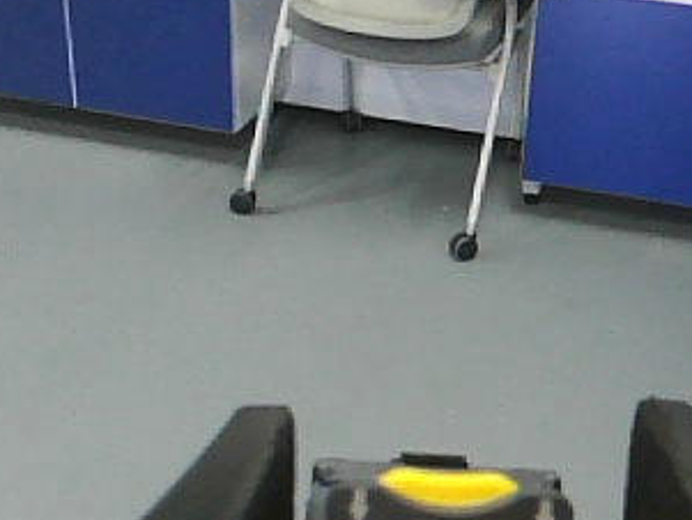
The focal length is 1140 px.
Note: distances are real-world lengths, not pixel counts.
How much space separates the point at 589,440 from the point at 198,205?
106.1cm

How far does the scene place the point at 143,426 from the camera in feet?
5.905

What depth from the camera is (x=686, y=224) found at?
244.1cm

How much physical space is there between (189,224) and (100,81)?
1.661ft

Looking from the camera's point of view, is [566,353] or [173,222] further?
[173,222]

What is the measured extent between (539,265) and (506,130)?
18.49 inches

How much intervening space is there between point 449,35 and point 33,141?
109.3cm

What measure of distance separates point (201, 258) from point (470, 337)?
570 mm

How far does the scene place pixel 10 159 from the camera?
8.673 feet

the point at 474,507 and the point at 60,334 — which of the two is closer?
the point at 474,507

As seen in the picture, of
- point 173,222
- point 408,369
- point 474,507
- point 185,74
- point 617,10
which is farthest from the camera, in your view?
point 185,74

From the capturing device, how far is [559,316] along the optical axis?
2.092 m

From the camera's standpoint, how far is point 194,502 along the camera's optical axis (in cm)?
9.8

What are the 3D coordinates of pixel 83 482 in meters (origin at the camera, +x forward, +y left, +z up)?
(1.690, 0.369, -0.315)

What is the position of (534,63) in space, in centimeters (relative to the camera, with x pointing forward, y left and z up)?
(230.4, -38.7, 40.6)

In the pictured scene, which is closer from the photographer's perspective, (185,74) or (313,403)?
(313,403)

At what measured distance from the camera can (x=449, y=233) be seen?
237.3 centimetres

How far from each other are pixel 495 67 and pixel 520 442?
87.6cm

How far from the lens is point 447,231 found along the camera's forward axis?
7.817ft

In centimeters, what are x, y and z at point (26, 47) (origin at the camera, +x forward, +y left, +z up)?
(269.7, 73.0, 49.2)

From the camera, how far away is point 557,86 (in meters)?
2.311

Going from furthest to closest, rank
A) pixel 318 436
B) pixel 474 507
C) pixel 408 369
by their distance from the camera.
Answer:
pixel 408 369, pixel 318 436, pixel 474 507

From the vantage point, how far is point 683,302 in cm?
214.1
